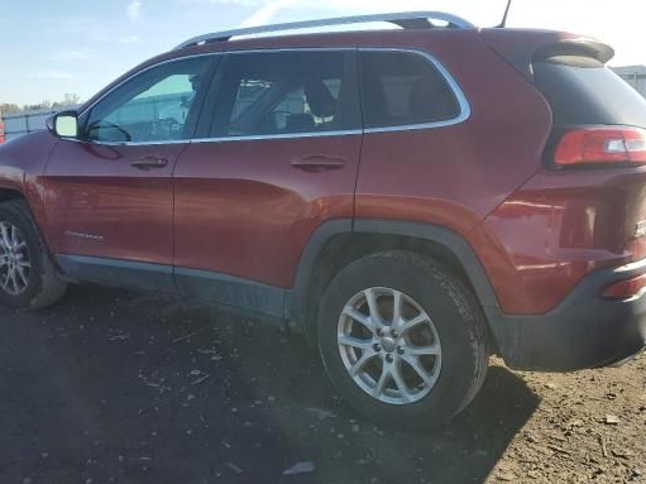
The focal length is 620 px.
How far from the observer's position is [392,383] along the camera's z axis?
3.01 m

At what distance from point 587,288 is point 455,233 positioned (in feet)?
1.88

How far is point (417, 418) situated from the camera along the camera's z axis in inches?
114

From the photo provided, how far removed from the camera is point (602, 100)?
2.62m

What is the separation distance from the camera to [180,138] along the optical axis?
372 centimetres

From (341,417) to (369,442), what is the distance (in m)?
0.28

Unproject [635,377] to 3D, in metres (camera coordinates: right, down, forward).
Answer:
(1.79, 0.77, 3.50)

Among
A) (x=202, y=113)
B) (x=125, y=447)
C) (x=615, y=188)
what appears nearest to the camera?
(x=615, y=188)

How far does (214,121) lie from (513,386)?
7.45ft

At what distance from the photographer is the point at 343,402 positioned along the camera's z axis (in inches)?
131

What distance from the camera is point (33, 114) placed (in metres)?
23.5

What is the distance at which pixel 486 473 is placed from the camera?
8.72ft

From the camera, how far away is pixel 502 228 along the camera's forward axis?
2531 mm

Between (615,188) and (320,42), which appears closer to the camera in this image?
(615,188)

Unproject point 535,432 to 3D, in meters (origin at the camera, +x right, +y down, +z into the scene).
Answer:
(1.02, 0.92, 2.95)

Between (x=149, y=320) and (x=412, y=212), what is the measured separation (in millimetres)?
2616

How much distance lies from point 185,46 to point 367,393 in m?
2.43

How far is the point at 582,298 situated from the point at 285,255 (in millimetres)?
1467

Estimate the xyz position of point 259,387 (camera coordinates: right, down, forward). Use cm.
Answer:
(-35, 82, 350)

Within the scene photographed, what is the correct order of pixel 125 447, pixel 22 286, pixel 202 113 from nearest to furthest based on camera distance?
1. pixel 125 447
2. pixel 202 113
3. pixel 22 286

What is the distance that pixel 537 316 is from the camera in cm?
254

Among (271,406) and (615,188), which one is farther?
(271,406)
